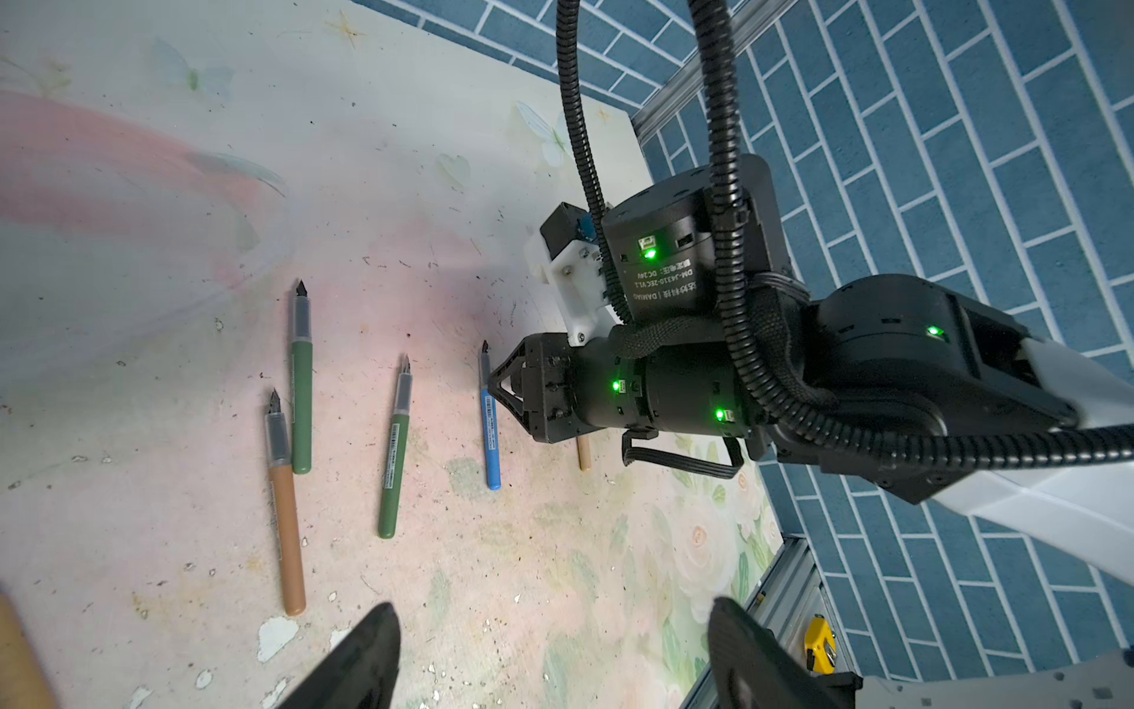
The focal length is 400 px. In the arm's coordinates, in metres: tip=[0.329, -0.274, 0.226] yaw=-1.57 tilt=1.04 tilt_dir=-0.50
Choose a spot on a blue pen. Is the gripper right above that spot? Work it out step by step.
Blue pen: at (494, 456)
Spot straight below the gripper: (338, 574)
Offset right in the image: about 0.098 m
Offset up in the image: about 0.078 m
Image right, in the arm's axes = (cos(yaw), sin(yaw)) = (cos(-1.57), sin(-1.57)) = (0.001, -1.000)
Image up, in the arm's axes = (-sin(yaw), cos(yaw)) = (1.000, 0.001)
Move = offset right * image right + offset up * image up = 0.098 * (0.001, -1.000) + 0.078 * (1.000, 0.001) = (0.078, -0.098) m
New position = tip + move = (0.329, -0.274) + (0.078, -0.098) = (0.407, -0.372) m
Length of the move = sqrt(0.078^2 + (-0.098)^2) = 0.125 m
Lined up (within 0.02 m)? 0.125 >= 0.02, so no
